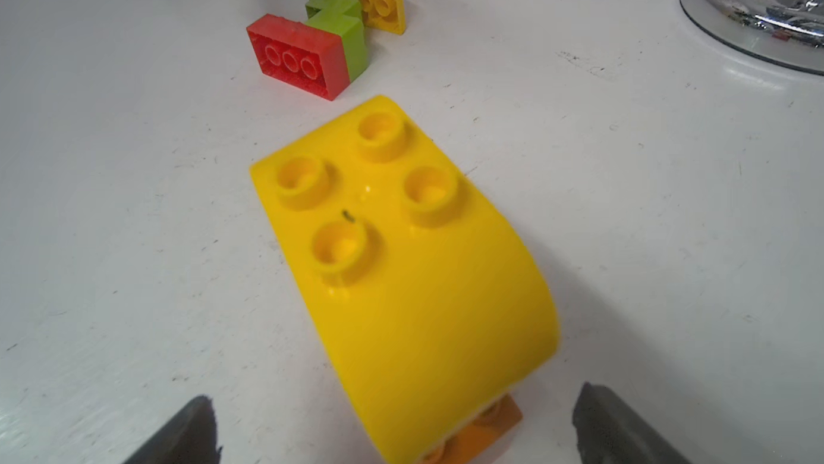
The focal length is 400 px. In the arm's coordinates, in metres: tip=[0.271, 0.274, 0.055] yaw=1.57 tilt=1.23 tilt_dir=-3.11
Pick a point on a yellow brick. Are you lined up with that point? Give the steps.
Yellow brick: pixel (408, 272)
Going straight down, the gripper lands at: (387, 449)
Gap right in the picture ≈ 0.007 m
Gap up in the picture ≈ 0.007 m
Picture right, in the arm's axes = (cos(yaw), sin(yaw)) = (cos(1.57), sin(1.57)) = (0.001, 1.000)
Picture up, in the arm's axes = (-sin(yaw), cos(yaw)) = (-1.000, 0.001)
Move = gap right * picture right + gap up * picture up = 0.007 * (0.001, 1.000) + 0.007 * (-1.000, 0.001) = (-0.007, 0.007) m
Goal = tip + move = (0.271, 0.274) + (-0.007, 0.007) = (0.264, 0.281) m
Length of the move = sqrt((-0.007)^2 + 0.007^2) = 0.010 m
Lined up (within 0.02 m)? 0.010 < 0.02, so yes
